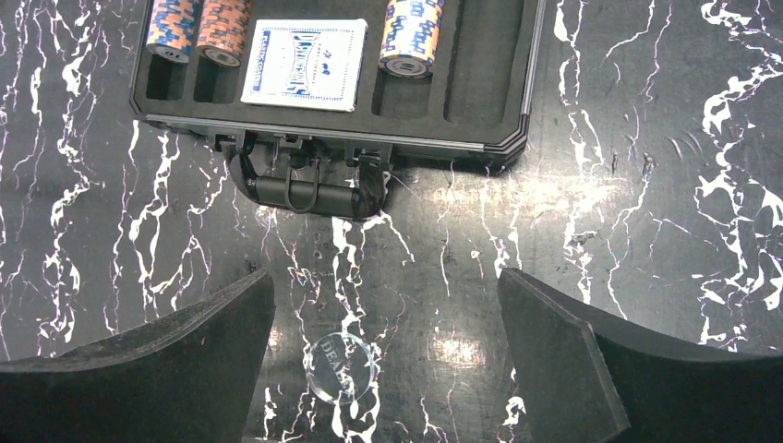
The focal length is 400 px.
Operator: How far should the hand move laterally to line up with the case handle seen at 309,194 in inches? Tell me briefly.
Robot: 2.2 inches left, approximately.
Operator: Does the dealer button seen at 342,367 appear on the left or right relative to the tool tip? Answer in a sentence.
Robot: For the dealer button seen at 342,367, it's left.
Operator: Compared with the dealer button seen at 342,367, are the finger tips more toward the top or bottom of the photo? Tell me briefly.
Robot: The finger tips are nearer the top of the photo than the dealer button seen at 342,367.
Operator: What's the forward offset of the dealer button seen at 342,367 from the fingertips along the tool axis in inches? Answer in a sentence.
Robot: That'd be 1.5 inches.
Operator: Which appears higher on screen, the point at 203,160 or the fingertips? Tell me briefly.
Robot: The point at 203,160 is higher in the photo.
